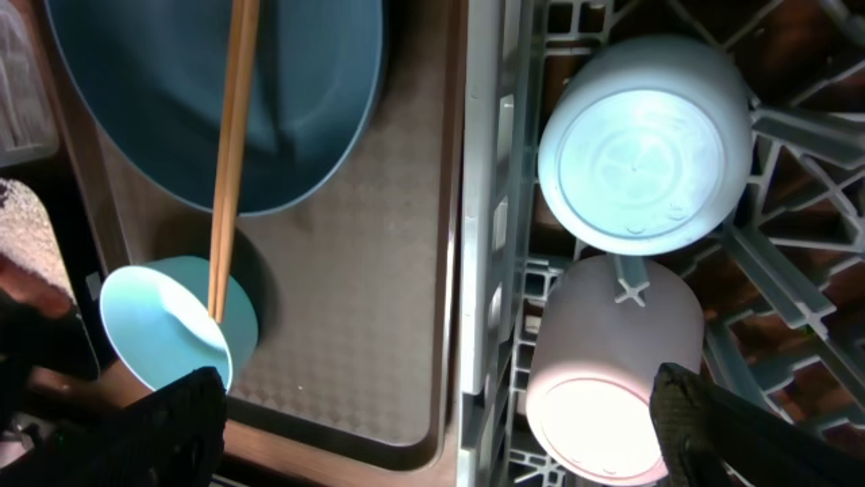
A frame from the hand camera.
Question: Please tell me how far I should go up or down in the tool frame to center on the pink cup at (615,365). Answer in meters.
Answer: down: 0.034

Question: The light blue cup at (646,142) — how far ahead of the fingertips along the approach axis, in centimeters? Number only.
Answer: 5.1

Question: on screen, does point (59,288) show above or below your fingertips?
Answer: above

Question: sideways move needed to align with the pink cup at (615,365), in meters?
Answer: right: 0.067

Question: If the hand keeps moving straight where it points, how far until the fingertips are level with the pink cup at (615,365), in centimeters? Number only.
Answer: 5.2

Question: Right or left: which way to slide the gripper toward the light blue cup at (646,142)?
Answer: right

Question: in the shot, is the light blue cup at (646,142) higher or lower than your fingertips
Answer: higher

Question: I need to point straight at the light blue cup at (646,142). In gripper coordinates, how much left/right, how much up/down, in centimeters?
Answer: right: 6.1, up: 4.6

